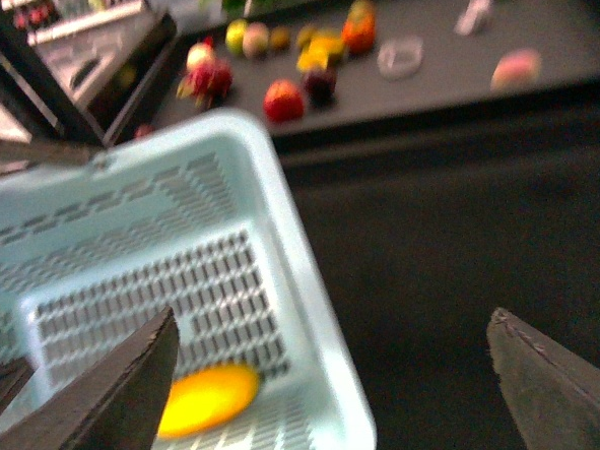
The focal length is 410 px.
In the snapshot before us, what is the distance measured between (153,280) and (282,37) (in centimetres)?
93.9

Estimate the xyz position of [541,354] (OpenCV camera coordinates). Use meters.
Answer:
(0.047, 0.025, 0.079)

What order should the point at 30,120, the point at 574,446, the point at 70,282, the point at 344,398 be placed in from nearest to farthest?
the point at 574,446 < the point at 344,398 < the point at 70,282 < the point at 30,120

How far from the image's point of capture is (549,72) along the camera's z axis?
810mm

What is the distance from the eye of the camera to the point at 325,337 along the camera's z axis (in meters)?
0.277

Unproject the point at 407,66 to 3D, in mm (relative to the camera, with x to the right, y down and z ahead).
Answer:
(251, -370, 946)

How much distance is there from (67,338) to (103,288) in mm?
70

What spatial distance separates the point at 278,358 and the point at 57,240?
0.856ft

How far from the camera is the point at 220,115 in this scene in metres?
0.322

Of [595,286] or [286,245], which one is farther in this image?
[595,286]

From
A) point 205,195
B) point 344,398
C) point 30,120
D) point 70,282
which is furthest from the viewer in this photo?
point 30,120

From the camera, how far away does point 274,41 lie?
46.44 inches

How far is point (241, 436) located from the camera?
1.229 feet

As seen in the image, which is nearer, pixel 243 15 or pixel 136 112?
pixel 136 112

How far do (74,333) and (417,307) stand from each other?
1.430 ft

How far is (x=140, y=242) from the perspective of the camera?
0.452 m

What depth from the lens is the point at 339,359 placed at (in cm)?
27.3

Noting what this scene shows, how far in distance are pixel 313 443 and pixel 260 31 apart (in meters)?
1.145

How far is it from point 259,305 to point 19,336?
0.283 meters

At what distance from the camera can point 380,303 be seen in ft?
1.875

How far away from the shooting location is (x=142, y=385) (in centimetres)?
8.1

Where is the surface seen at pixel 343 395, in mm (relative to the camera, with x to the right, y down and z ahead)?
(29, 114, 269)
